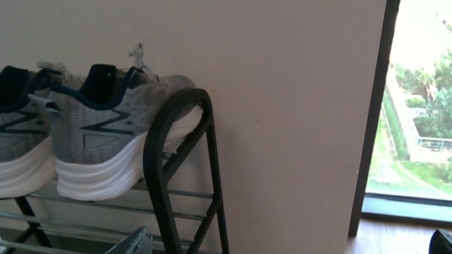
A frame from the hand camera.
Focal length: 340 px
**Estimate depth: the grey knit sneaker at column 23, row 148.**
about 0.365 m

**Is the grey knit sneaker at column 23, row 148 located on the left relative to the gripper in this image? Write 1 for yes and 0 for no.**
1

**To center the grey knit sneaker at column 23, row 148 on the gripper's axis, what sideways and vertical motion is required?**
left 0.273 m / down 0.099 m

